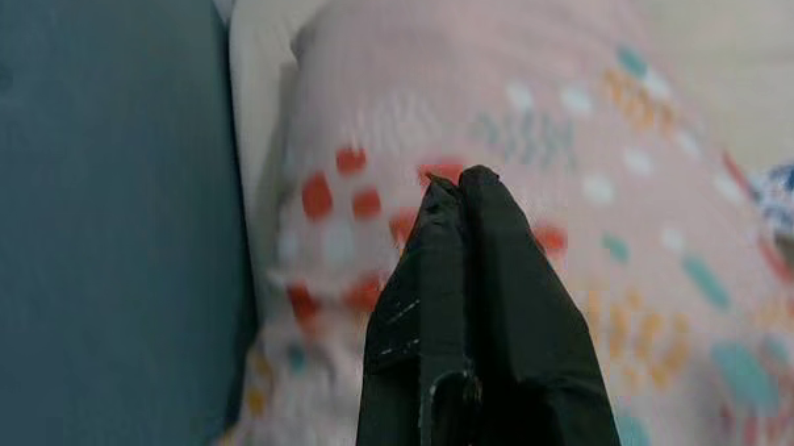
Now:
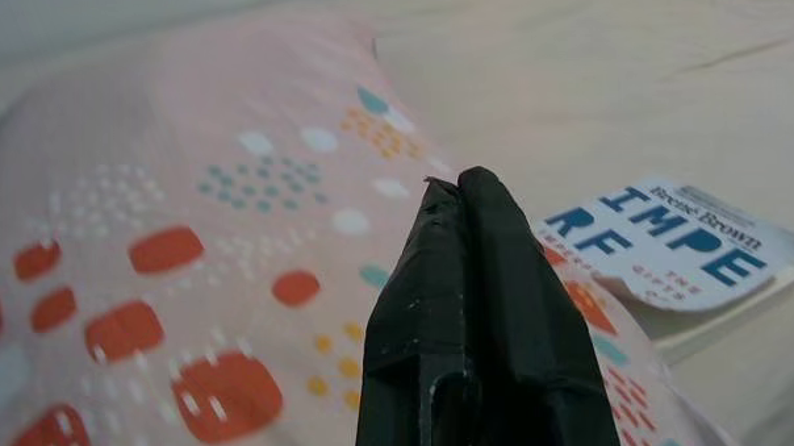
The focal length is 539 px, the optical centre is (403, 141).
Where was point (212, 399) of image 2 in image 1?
hidden
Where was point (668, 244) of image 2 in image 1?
out of view
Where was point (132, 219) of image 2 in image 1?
[417, 146]
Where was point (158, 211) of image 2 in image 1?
[439, 142]
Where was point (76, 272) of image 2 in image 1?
[379, 179]
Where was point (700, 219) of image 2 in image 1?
out of view
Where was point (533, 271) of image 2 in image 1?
on the gripper
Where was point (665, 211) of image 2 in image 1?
out of view
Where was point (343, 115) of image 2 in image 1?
[599, 79]
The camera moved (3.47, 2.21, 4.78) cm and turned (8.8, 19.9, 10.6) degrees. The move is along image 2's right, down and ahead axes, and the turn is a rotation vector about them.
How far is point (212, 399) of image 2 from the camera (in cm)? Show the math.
Match in image 1: hidden, so can't triangulate
Depth by eye ≈ 18.5 cm
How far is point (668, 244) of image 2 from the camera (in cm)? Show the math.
Match in image 1: out of view, so can't triangulate
Depth by eye ≈ 41.5 cm
